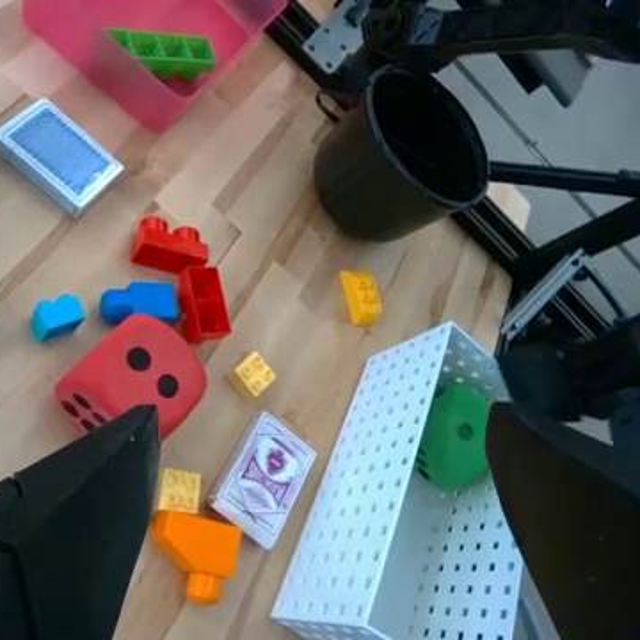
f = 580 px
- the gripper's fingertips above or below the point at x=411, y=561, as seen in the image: above
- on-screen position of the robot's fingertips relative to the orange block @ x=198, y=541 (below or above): above
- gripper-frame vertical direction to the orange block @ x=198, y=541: down
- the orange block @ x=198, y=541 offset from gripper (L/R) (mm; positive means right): -70
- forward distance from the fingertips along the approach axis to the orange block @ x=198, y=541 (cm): 25.4
